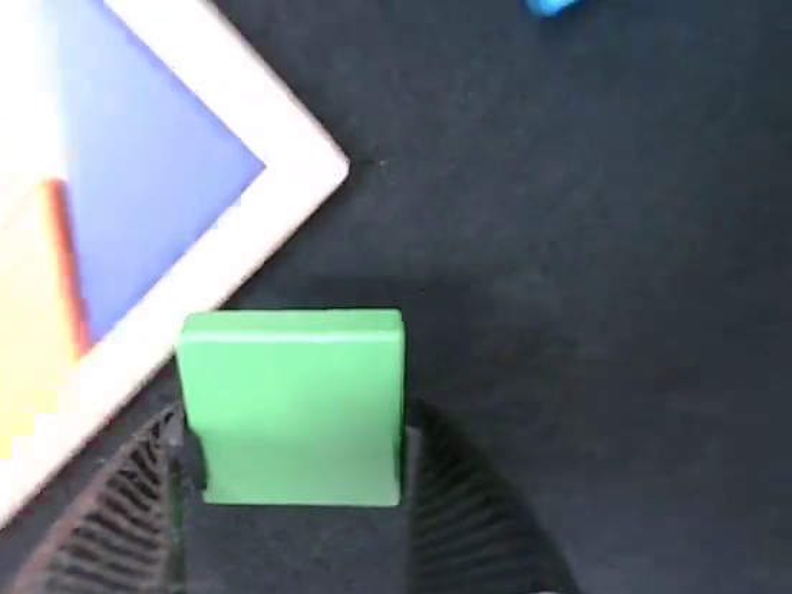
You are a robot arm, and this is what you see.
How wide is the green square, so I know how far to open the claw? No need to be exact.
0.04 m
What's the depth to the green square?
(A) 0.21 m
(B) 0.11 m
B
